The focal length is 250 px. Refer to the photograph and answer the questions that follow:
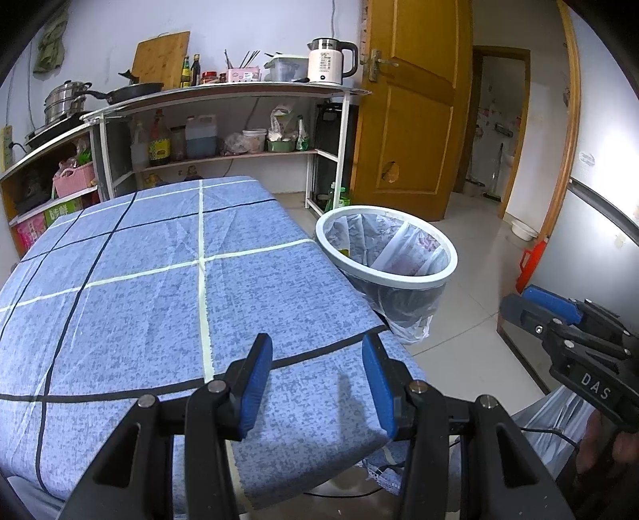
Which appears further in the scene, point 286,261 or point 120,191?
point 120,191

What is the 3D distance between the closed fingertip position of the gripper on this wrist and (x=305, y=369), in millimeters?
45

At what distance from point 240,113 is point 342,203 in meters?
0.748

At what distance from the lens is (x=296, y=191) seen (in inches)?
58.24

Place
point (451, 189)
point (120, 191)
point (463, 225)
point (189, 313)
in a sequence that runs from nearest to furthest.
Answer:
point (189, 313), point (120, 191), point (451, 189), point (463, 225)

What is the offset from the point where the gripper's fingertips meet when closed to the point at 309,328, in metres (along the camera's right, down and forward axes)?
(-0.005, 0.008, 0.065)

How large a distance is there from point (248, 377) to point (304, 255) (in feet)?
0.686

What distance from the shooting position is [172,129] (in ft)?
2.923

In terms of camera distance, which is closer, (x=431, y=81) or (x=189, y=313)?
(x=189, y=313)

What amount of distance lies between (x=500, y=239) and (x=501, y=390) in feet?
4.743

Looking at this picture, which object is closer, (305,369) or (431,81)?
(305,369)

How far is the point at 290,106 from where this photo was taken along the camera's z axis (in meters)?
0.931

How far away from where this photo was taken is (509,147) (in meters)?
2.383

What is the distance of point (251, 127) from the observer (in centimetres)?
113.9

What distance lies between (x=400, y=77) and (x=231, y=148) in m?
0.923

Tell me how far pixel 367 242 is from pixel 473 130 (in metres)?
2.819

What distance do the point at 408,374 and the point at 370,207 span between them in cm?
43.8

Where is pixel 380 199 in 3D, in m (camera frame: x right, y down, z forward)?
(0.353, -0.415, 1.277)

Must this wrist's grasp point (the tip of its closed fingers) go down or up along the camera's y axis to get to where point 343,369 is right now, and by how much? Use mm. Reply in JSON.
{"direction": "down", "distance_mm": 32}

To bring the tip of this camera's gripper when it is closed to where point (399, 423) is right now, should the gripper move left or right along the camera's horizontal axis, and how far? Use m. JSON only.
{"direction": "right", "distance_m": 0.027}

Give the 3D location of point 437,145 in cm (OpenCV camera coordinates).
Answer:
(72.8, -77.3, 119.9)

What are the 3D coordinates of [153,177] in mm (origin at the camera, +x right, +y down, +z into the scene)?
(-841, -501, 998)

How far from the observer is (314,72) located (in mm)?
735

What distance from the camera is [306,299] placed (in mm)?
222

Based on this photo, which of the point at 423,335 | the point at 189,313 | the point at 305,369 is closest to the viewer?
the point at 305,369

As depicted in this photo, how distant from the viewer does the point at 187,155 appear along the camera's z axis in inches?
38.42

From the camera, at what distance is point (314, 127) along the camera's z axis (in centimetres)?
120.9
